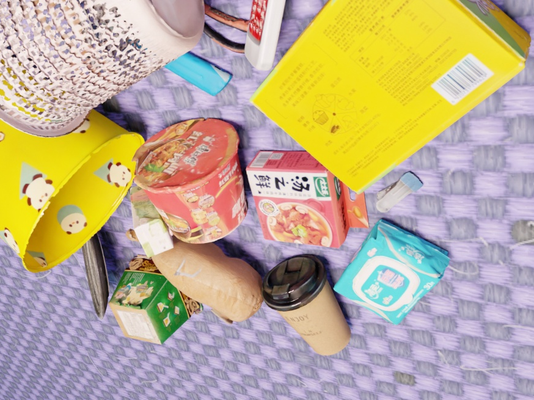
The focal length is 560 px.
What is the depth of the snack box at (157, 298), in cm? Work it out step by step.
Edges: (125, 269), (184, 323)
True span across the line of sight: about 13.1 cm
Span in pixels = sqrt((184 - 125)^2 + (323 - 269)^2) = 80 px
Depth = focal length * true span / span in pixels = 560 * 13.1 / 80 = 91.7 cm
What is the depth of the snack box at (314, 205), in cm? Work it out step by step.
Edges: (253, 197), (365, 197)
True span across the line of sight: about 13.7 cm
Span in pixels = 365 - 253 = 112 px
Depth = focal length * true span / span in pixels = 560 * 13.7 / 112 = 68.5 cm
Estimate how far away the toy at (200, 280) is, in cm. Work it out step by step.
Edges: (157, 254), (252, 316)
True span across the line of sight: about 16.1 cm
Span in pixels = sqrt((252 - 157)^2 + (316 - 254)^2) = 113 px
Depth = focal length * true span / span in pixels = 560 * 16.1 / 113 = 79.8 cm
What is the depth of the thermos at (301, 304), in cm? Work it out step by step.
Edges: (288, 258), (327, 355)
True span across the line of sight: about 14.3 cm
Span in pixels = sqrt((327 - 288)^2 + (355 - 258)^2) = 105 px
Depth = focal length * true span / span in pixels = 560 * 14.3 / 105 = 76.3 cm
